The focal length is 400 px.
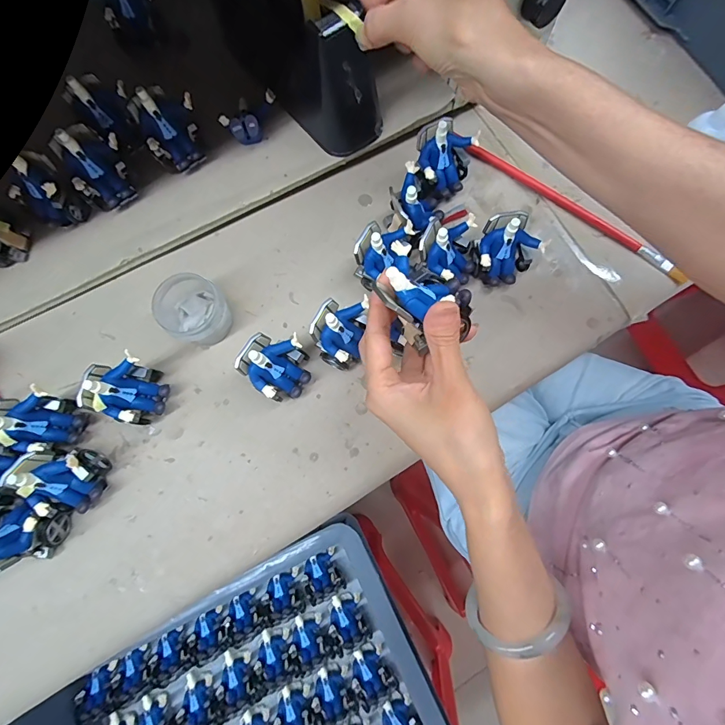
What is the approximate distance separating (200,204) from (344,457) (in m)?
0.26

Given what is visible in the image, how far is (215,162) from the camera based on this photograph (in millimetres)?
379

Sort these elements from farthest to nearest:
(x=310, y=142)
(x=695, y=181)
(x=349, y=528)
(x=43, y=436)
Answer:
(x=349, y=528) → (x=310, y=142) → (x=43, y=436) → (x=695, y=181)

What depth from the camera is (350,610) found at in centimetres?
51.2

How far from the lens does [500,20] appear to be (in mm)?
218

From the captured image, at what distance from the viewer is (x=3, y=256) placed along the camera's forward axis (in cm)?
35.7

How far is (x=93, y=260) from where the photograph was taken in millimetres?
365

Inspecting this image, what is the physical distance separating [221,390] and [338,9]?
11.91 inches

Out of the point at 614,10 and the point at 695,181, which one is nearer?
the point at 695,181

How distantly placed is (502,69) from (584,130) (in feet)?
0.19

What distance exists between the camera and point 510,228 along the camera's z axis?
12.51 inches

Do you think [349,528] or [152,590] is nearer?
[152,590]

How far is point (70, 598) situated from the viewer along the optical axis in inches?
12.76

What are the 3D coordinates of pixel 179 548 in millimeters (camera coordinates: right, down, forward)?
(-150, 153, 331)

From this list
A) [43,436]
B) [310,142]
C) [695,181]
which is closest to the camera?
[695,181]

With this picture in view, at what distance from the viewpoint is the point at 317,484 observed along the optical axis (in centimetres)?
33.9

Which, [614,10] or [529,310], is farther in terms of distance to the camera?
[614,10]

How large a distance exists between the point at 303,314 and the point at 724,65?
48.0cm

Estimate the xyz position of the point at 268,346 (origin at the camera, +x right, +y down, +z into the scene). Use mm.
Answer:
(-74, -13, 319)

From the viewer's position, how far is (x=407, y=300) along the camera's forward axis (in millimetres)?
235

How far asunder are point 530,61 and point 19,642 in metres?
0.54

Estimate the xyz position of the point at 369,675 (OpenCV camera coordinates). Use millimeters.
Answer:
(9, 382, 492)

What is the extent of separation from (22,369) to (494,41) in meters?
0.44
